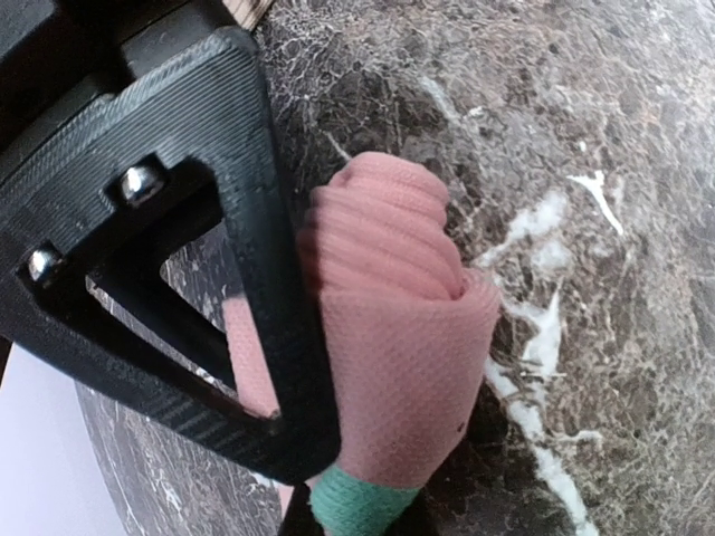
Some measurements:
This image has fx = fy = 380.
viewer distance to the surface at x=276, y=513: 0.15 m
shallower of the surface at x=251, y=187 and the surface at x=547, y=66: the surface at x=251, y=187
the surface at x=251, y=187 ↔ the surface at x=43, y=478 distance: 0.52 m
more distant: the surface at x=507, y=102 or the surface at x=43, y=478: the surface at x=43, y=478
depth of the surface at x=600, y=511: 0.07 m
